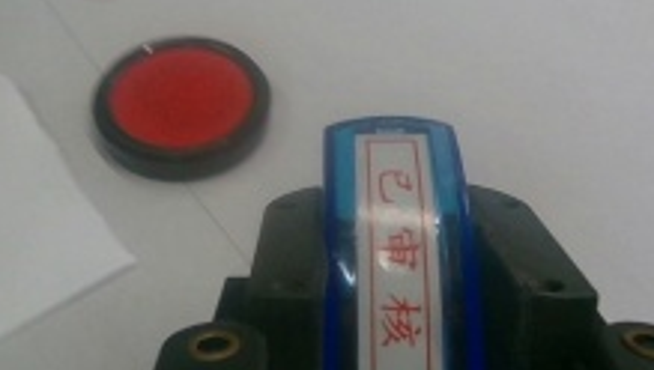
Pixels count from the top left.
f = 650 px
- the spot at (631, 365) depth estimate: 0.07 metres
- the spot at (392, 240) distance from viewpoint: 0.09 metres
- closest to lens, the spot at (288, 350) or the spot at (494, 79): The spot at (288, 350)
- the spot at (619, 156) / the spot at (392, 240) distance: 0.21 metres
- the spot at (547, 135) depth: 0.27 metres
